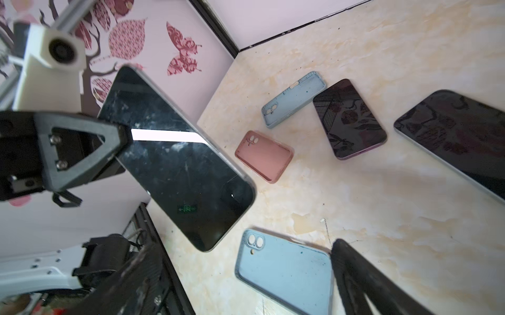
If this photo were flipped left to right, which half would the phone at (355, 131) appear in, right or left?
left
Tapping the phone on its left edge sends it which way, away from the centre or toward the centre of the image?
away from the centre
